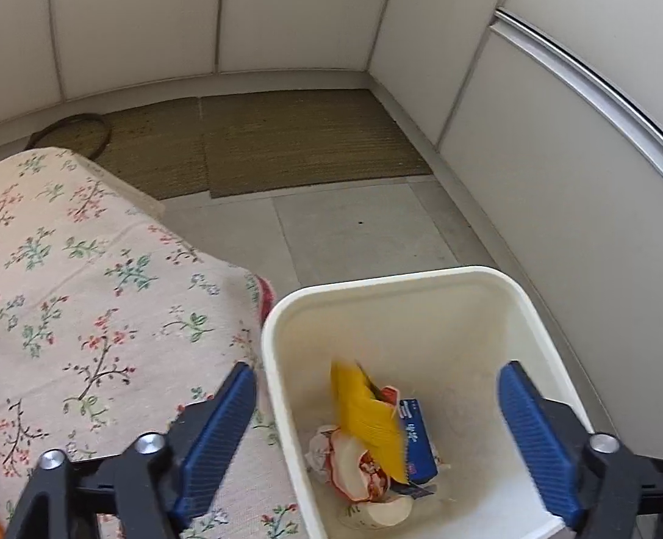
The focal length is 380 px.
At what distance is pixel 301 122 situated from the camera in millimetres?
856

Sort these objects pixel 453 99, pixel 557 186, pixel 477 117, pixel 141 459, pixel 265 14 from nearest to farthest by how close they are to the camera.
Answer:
pixel 141 459 < pixel 557 186 < pixel 477 117 < pixel 453 99 < pixel 265 14

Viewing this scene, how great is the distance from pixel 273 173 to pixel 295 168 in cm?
4.9

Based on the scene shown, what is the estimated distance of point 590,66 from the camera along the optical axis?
348 millimetres

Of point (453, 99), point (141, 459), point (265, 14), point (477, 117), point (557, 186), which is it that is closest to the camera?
point (141, 459)

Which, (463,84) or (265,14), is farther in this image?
(265,14)

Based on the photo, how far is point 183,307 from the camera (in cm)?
25.0

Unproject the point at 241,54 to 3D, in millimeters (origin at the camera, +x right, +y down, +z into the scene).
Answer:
(-231, -514, 788)

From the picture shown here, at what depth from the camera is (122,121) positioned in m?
0.781

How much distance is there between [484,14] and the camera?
49.6cm

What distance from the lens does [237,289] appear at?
0.938ft

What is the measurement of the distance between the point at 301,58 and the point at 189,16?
31.1cm

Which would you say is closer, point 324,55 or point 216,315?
point 216,315

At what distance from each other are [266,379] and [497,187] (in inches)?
20.39

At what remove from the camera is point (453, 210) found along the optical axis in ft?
2.478

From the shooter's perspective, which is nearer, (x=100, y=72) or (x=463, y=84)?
(x=463, y=84)

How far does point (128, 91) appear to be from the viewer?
76.2 cm

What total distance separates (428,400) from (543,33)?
543mm

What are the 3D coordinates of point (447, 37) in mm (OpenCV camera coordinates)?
(210, -449, 600)

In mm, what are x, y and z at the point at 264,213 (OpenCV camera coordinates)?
(-123, -101, 672)

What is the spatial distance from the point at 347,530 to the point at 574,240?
1.589 ft

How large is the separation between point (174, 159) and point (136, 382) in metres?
0.633

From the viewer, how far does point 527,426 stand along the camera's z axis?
0.081m
